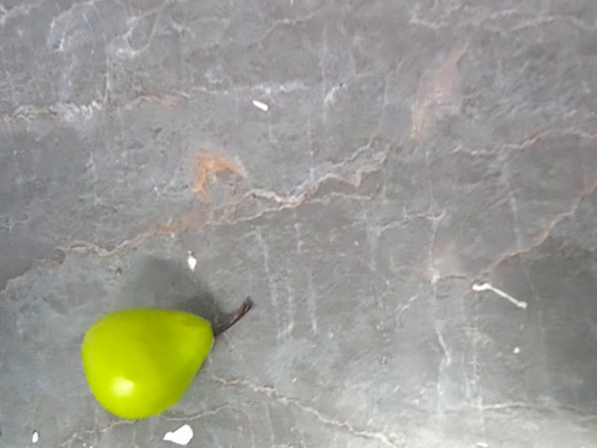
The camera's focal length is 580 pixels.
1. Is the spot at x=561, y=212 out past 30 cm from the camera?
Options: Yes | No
No
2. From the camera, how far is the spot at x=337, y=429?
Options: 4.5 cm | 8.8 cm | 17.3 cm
17.3 cm
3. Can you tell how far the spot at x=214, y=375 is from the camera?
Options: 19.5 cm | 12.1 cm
19.5 cm
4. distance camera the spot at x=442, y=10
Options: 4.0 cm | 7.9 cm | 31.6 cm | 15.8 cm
15.8 cm
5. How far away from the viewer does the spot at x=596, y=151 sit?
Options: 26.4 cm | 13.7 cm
13.7 cm
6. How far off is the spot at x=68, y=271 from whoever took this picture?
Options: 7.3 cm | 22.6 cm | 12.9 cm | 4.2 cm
22.6 cm
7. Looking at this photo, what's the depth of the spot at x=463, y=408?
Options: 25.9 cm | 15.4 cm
15.4 cm
